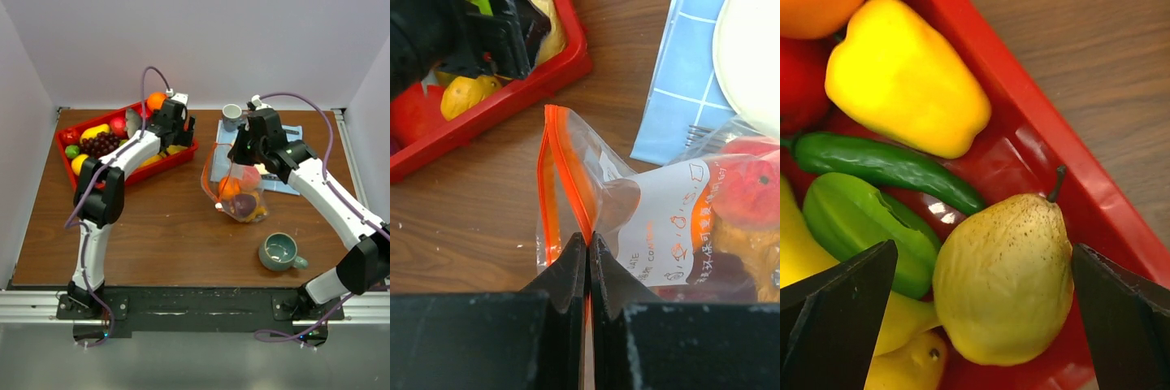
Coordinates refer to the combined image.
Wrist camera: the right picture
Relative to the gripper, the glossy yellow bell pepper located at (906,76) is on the left.
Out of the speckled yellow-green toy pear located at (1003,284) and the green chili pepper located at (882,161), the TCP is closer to the speckled yellow-green toy pear.
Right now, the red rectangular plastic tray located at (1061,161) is two inches from the gripper tips.
